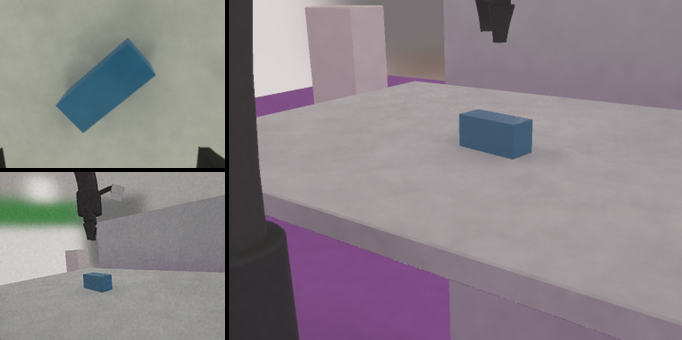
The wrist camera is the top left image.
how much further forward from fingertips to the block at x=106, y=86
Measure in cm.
Approx. 10.4 centimetres.
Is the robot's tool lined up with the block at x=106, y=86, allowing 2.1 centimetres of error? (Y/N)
Y.
